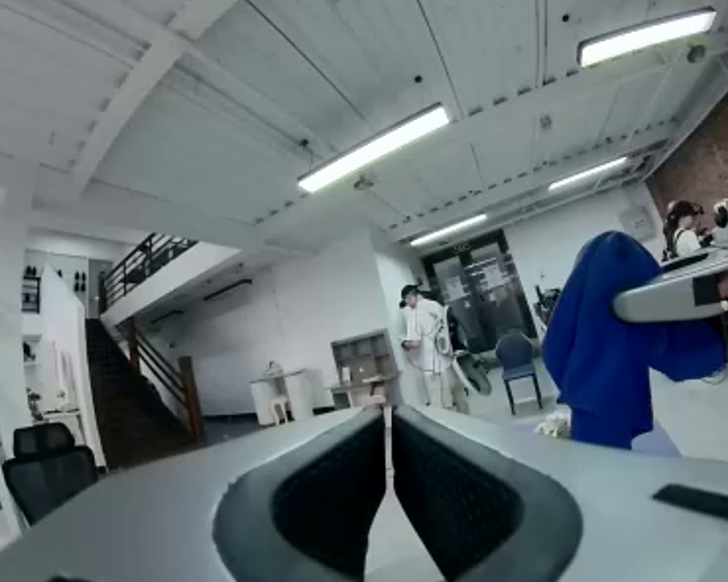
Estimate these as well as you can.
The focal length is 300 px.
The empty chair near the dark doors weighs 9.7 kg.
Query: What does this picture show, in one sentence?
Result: A wide-angle gripper view of a workspace with people, chairs, stairs and some fabric hanging on the right.
Query: Which is the more distant of pixel x=260, y=215 and pixel x=343, y=398?
Result: Pixel x=343, y=398.
Query: i need the depth for the point seen at x=608, y=339
No need to be exact.
Result: 0.2m.
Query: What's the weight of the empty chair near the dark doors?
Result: 9.7 kg
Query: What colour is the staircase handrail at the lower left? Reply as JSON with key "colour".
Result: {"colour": "brown"}
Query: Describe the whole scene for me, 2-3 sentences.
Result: The view is from a gripper with two dark pads, looking out into a white-walled indoor space with strip lights on the ceiling. A staircase leads up to a railed upper level on the left, and a person in light clothing and a dark cap stands near the middle. On the right, blue fabric hangs from a pale device, with another person partly visible behind it.
